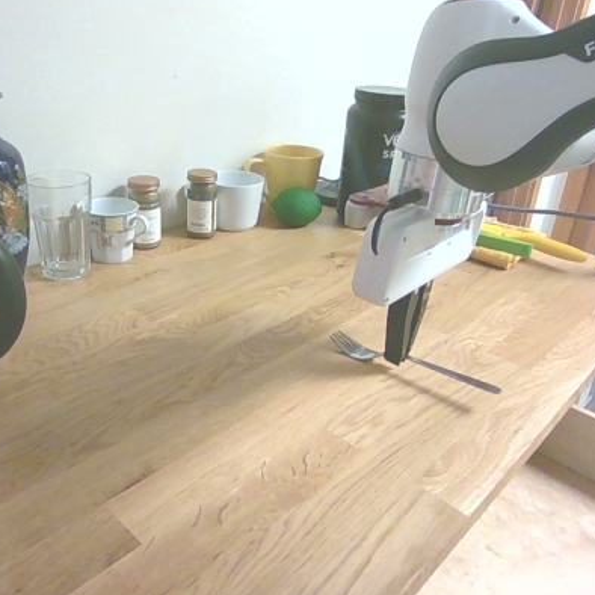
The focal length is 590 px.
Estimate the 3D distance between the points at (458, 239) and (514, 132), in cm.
23.9
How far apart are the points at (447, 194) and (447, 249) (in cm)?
8.9
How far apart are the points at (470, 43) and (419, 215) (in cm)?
14.4
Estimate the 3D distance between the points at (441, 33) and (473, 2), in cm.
3.2
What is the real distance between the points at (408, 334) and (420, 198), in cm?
15.2
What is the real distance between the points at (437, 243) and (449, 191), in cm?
6.4
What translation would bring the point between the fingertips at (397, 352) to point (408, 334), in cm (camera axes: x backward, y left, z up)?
2.6, -0.4, 2.2
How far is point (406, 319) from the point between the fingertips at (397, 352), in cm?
5.3
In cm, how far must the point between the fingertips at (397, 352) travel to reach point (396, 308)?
6.0
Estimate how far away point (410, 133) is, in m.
0.527
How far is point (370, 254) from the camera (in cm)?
51.1
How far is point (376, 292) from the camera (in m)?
0.514
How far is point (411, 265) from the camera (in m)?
0.532
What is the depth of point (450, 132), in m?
0.402
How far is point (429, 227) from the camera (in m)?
0.535
